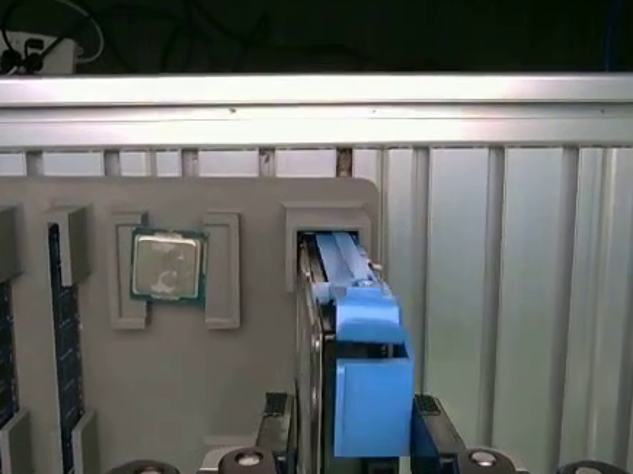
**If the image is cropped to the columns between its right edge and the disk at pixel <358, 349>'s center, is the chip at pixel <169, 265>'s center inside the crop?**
No.

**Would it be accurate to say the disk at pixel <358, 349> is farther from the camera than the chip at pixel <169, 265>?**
No.

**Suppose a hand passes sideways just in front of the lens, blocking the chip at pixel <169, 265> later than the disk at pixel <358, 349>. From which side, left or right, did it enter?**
Right.

